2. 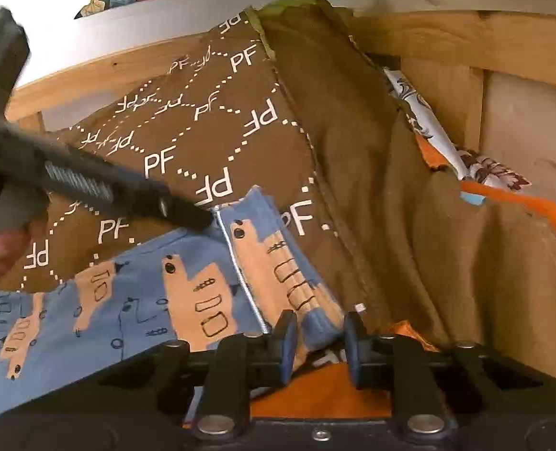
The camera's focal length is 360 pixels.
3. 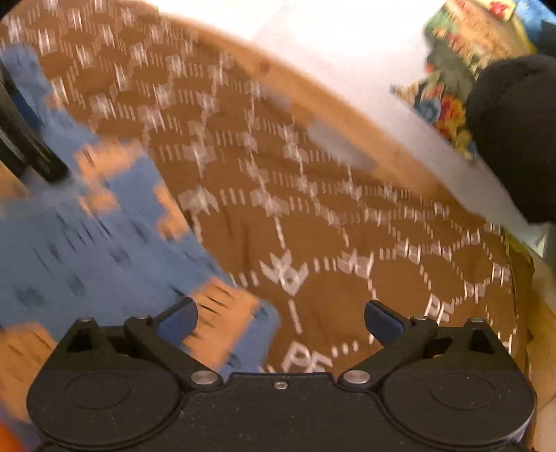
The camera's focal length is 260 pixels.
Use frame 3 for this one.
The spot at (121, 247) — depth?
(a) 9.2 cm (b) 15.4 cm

(b)

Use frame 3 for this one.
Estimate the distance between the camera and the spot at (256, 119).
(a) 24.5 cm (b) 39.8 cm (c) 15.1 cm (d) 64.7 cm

(b)

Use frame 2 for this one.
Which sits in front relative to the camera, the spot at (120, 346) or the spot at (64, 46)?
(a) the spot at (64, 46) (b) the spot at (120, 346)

(b)

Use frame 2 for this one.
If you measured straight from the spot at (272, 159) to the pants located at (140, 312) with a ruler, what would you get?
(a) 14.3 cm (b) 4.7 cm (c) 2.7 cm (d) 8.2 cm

(a)

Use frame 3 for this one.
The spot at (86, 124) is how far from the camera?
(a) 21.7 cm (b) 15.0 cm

(a)

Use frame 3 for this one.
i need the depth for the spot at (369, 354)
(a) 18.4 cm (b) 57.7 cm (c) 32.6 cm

(a)

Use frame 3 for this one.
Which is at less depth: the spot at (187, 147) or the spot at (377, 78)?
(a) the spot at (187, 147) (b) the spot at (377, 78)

(a)

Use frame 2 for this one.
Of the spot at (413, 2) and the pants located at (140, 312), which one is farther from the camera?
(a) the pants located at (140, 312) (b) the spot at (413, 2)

(b)

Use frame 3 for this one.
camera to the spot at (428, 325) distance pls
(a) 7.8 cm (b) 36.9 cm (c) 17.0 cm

(a)

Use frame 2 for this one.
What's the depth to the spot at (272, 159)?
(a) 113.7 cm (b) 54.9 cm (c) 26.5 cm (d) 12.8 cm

(c)

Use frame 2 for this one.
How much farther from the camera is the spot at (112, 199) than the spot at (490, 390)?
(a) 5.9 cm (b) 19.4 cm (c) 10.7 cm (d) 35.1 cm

(c)

